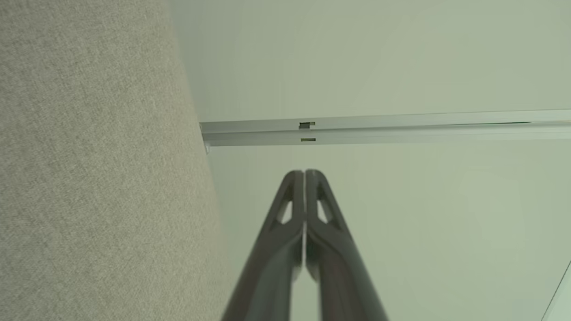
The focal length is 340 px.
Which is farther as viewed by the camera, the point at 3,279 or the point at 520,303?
the point at 520,303

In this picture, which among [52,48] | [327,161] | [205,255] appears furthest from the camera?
[327,161]

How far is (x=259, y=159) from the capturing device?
0.820 m

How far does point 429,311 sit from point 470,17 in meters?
0.886

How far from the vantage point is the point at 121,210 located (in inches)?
9.57

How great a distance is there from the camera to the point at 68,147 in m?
0.194

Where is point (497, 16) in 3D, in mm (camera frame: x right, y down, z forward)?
(399, -272, 609)

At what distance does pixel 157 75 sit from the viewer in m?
0.303

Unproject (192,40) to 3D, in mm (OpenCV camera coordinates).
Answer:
(-186, -241, 675)

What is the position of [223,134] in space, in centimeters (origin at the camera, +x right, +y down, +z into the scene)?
(-14.4, -6.0, 78.4)

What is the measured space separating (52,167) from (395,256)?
92.3 cm

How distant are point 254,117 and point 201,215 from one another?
38.7cm

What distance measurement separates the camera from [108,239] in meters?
0.227

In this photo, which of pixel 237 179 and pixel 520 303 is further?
pixel 520 303

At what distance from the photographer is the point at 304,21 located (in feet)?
2.097

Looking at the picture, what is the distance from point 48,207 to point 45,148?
0.032 m

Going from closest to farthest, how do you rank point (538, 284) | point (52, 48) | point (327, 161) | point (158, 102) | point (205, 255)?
point (52, 48) → point (158, 102) → point (205, 255) → point (327, 161) → point (538, 284)

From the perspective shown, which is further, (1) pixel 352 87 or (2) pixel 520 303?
(2) pixel 520 303

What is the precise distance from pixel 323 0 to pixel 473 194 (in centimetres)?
59.7

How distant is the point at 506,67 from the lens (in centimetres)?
65.6

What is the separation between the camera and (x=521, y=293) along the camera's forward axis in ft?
3.256

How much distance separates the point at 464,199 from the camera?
835mm

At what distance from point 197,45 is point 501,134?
2.264 feet
